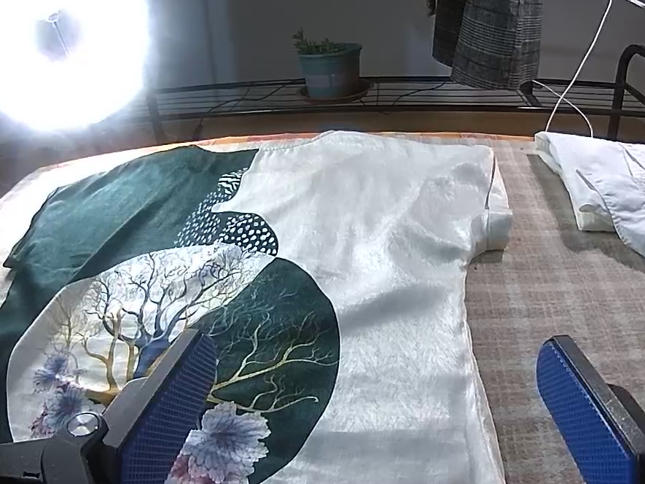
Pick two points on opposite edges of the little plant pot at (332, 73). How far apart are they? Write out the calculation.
Physical size ≈ 13.5 cm
Edges: (304, 78), (359, 66)
Apparent size = √((359 − 304)² + (78 − 66)²) = 56 px
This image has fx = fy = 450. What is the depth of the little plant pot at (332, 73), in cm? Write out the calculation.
Depth = focal length × physical size / apparent size = 450 × 13.5 / 56 = 108.5 cm
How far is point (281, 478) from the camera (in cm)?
21.9
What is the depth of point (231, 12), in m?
1.46
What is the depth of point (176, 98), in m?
1.24
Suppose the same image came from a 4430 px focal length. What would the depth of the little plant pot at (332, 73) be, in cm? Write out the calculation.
Depth = focal length × physical size / apparent size = 4430 × 13.5 / 56 = 1067.9 cm
